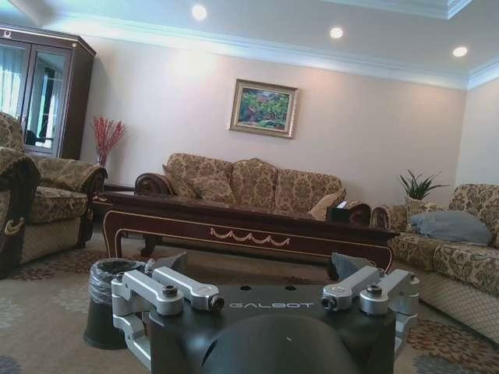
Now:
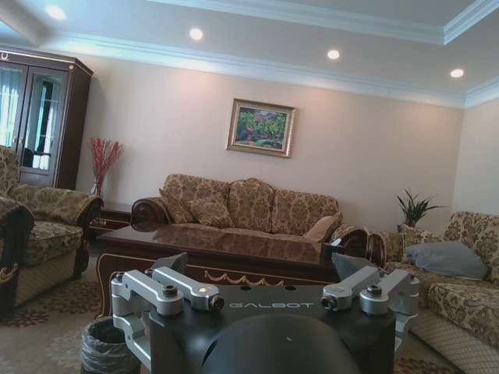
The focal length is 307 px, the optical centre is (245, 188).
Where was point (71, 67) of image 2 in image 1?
[74, 45]
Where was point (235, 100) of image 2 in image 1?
[237, 80]
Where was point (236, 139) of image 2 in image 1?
[239, 120]
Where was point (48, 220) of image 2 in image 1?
[53, 186]
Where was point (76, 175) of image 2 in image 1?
[79, 155]
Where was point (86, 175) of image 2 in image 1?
[89, 155]
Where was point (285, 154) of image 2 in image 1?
[288, 135]
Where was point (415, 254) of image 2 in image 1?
[420, 221]
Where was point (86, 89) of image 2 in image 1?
[89, 69]
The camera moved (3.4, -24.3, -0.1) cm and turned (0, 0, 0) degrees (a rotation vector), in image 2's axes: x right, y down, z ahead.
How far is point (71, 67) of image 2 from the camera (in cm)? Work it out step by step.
In image 1: (74, 45)
Lens distortion: small
Corrected for the turn = (74, 45) rotated by (0, 0, 0) degrees = (74, 45)
Disparity in y = 45 - 67 = -22 px
Pixels from centre = 45 - 188 = -143 px
Depth = (focal length * move down - pixels from centre * move ahead) / disparity = (307 * (-24.3) - (-143) * (-0.1)) / (-22) = (-7460.1 - 14.3) / (-22) = -7474.4 / (-22) = 339.7 cm
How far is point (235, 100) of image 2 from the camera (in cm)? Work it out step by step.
In image 1: (237, 80)
Lens distortion: small
Corrected for the turn = (237, 80) rotated by (0, 0, 0) degrees = (237, 80)
Disparity in y = 80 - 100 = -20 px
Pixels from centre = 80 - 188 = -108 px
Depth = (focal length * move down - pixels from centre * move ahead) / disparity = (307 * (-24.3) - (-108) * (-0.1)) / (-20) = (-7460.1 - 10.8) / (-20) = -7470.9 / (-20) = 373.5 cm
